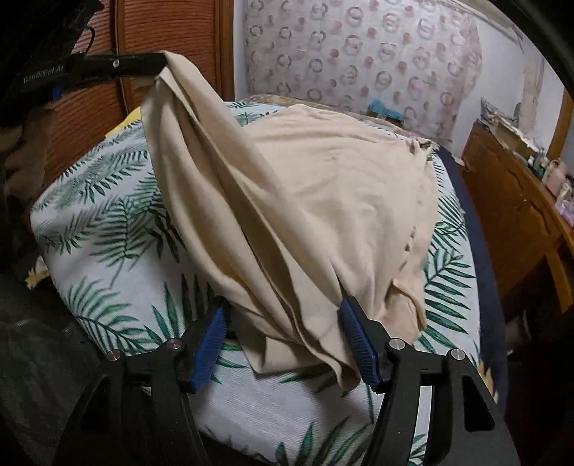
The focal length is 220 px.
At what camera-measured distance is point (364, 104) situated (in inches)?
67.28

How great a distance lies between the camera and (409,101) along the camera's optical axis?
1.489 metres

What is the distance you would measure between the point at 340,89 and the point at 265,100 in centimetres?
88.4

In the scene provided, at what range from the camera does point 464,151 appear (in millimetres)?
1473

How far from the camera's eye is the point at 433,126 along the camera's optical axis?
5.015 feet

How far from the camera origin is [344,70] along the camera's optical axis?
153.1cm

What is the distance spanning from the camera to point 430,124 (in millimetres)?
1536

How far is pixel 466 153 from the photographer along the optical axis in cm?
141.5

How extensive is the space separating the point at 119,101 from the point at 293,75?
1733mm

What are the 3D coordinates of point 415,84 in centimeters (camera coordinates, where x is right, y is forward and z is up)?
(115.2, 134.2, 142.0)

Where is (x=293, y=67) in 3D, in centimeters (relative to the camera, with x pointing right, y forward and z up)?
(7.5, 165.6, 171.1)

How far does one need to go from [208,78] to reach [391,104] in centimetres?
158.8

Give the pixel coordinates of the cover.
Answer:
(108, 215)

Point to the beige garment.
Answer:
(323,186)

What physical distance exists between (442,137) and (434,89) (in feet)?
1.602

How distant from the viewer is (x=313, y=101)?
1.869 metres
